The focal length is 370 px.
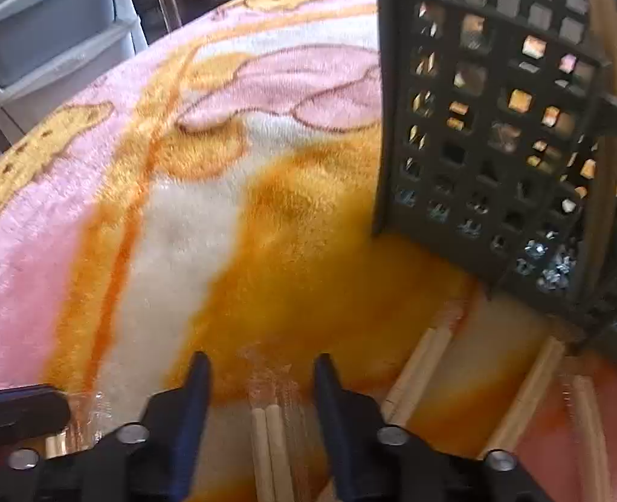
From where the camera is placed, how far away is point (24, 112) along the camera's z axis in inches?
20.32

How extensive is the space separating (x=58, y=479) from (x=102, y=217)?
158mm

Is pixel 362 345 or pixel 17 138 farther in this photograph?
pixel 17 138

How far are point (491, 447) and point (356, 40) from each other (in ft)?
1.058

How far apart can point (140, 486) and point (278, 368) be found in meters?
0.075

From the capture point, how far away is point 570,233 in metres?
0.105

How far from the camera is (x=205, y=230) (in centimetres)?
17.0

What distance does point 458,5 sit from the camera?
7.6 cm

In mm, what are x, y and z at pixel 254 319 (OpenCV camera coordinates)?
(-21, 27, 142)

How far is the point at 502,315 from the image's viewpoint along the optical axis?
0.446 feet

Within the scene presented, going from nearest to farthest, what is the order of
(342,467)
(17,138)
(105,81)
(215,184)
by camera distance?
1. (342,467)
2. (215,184)
3. (105,81)
4. (17,138)

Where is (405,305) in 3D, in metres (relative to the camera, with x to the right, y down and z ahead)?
(0.038, 0.021, 0.142)

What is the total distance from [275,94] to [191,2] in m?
0.816

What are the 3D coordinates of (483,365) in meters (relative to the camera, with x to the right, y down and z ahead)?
(0.067, 0.041, 0.125)

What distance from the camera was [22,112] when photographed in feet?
1.688

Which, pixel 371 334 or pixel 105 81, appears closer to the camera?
pixel 371 334

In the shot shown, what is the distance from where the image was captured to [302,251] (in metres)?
0.160

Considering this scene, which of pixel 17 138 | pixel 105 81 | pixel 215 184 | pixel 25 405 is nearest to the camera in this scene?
pixel 25 405

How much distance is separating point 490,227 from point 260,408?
0.338 feet

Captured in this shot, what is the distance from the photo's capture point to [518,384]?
11.8 centimetres

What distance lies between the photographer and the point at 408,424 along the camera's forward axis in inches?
4.48

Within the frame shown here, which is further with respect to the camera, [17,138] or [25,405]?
[17,138]

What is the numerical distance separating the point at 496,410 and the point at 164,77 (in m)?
0.329
